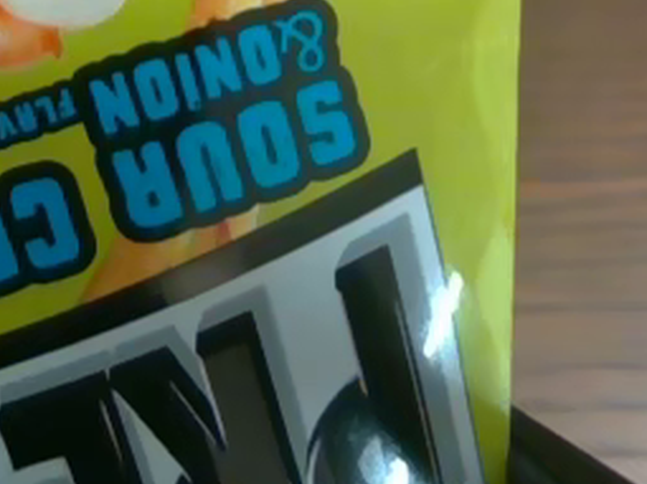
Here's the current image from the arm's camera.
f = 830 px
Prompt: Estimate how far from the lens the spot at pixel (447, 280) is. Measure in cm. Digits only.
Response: 7.9

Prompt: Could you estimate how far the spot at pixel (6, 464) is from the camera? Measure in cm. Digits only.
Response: 6.7

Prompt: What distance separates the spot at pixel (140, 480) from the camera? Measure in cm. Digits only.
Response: 7.0

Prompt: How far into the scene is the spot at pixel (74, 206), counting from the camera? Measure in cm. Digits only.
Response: 6.6

